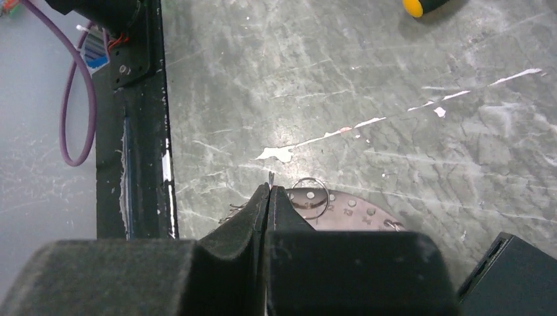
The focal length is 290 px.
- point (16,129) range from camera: 46.1 centimetres
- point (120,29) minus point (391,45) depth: 12.6 centimetres
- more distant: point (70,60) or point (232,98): point (70,60)
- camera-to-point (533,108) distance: 18.2 centimetres
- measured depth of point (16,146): 45.2 centimetres
